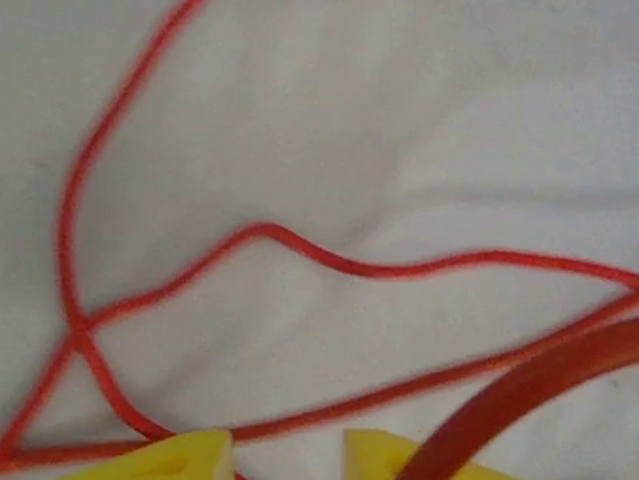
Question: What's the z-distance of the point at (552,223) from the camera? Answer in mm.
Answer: 161 millimetres

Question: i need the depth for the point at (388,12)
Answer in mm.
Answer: 147 millimetres

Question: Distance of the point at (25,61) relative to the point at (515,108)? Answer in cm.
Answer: 9.8 centimetres

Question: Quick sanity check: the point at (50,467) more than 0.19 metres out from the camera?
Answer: no

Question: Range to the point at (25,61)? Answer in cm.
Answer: 12.5 centimetres

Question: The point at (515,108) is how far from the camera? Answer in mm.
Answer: 156 millimetres

